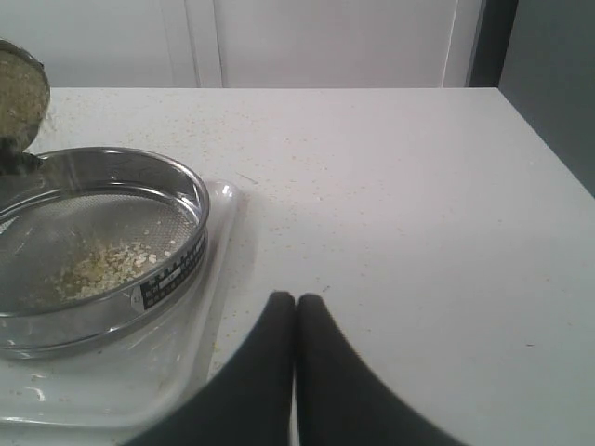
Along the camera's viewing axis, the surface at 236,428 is 6 cm out.
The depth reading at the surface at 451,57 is 90 cm.
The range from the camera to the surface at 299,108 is 67 cm.
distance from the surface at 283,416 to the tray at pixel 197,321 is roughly 29 cm
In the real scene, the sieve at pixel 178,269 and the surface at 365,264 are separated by 15 cm, point to point.
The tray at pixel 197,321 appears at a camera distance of 34 cm.
